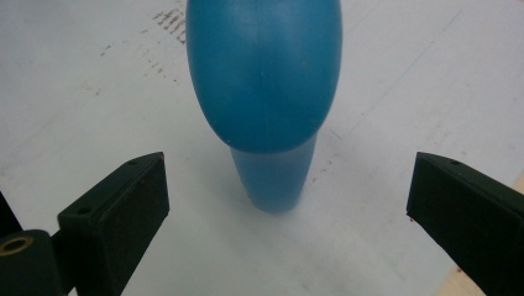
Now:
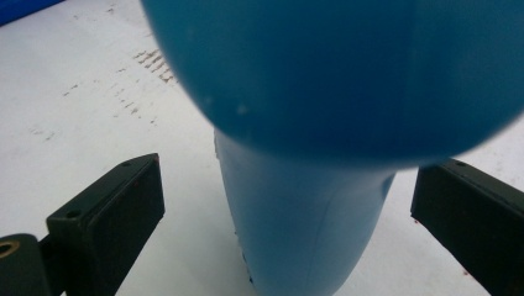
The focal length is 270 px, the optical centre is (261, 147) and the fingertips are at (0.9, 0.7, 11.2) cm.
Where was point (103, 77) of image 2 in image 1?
[130, 37]
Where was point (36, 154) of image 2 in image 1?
[92, 106]
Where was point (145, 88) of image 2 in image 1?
[166, 49]
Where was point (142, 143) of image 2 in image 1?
[169, 99]
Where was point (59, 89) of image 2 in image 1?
[96, 49]
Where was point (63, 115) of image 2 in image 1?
[104, 73]
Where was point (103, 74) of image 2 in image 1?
[129, 35]
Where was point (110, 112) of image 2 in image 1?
[141, 71]
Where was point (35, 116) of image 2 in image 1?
[83, 74]
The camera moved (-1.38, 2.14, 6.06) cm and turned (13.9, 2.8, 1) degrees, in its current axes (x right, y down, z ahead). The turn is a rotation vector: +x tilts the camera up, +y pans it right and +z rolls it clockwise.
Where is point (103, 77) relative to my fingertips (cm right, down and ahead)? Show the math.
Same point in image 1: (130, 37)
Lens distortion: small
With the camera's turn undone = (130, 37) rotated by (-13.9, -2.8, -1) degrees = (121, 108)
Parallax in y = 108 − 77 = 31 px
Pixels from centre = 108 − 147 = -39 px
Depth = (focal length × move down − pixels from centre × move ahead) / parallax = (270 × 2.14 − (-39) × 6.06) / 31 = (577.8 − (-236.34)) / 31 = 814.14 / 31 = 26.3 cm
Right of the camera ≈ -15.6 cm
Down from the camera ≈ -7.0 cm
From the fingertips = (right, down, depth) − fingertips = (-15.6, -7.0, 26.3) − (0.9, 0.7, 11.2) = (-16.5, -7.7, 15.1) cm
Is that point where the fingertips would close? no
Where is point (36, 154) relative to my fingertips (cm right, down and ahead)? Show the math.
Same point in image 1: (92, 106)
Lens distortion: small
With the camera's turn undone = (92, 106) rotated by (-13.9, -2.8, -1) degrees = (74, 175)
Parallax in x = 74 − 36 = 38 px
Pixels from centre = 74 − 261 = -187 px
Depth = (focal length × move right − pixels from centre × move ahead) / parallax = (270 × (-1.38) − (-187) × 6.06) / 38 = (-372.6 − (-1133.22)) / 38 = 760.62 / 38 = 20.0 cm
Right of the camera ≈ -16.9 cm
Down from the camera ≈ 0.5 cm
From the fingertips = (right, down, depth) − fingertips = (-16.9, 0.5, 20.0) − (0.9, 0.7, 11.2) = (-17.8, -0.2, 8.8) cm
Is that point where the fingertips would close? no
